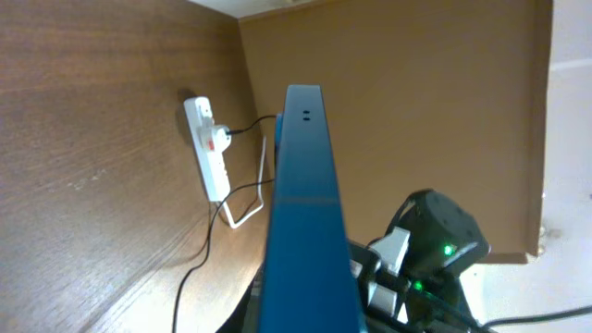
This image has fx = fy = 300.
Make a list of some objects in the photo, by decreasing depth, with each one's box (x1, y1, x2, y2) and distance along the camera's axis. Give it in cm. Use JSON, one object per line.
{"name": "brown cardboard panel", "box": [241, 0, 550, 253], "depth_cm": 82.4}
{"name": "white power strip", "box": [184, 97, 230, 202], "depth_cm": 56.1}
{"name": "white plug", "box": [199, 125, 231, 153], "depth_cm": 55.1}
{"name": "brown cardboard panel", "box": [0, 0, 268, 332], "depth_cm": 36.5}

